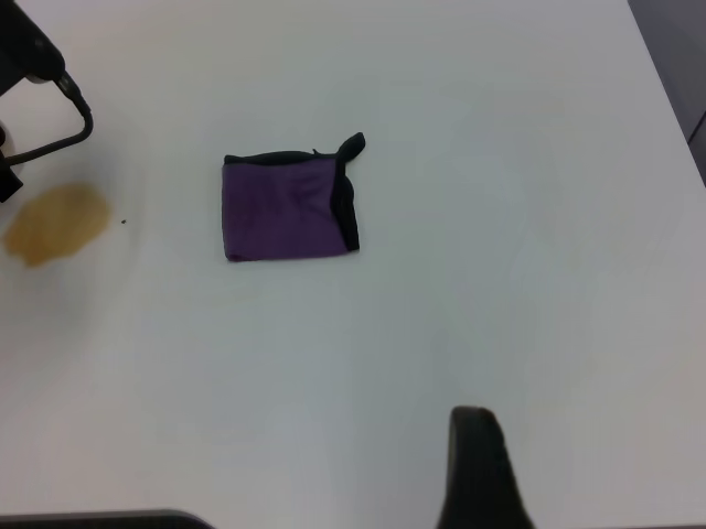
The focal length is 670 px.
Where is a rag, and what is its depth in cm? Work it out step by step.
Position in the image: (287, 207)
Opposite edges: (222, 201), (353, 194)
Apparent size = √((353 − 222)² + (201 − 194)²) = 131 px
Real size ≈ 11.3 cm
Distance from the camera = focal length × real size ÷ apparent size = 670 × 11.3 ÷ 131 = 57.8 cm
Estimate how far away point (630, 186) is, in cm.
58.8
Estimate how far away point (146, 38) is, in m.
0.712
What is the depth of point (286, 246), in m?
0.558
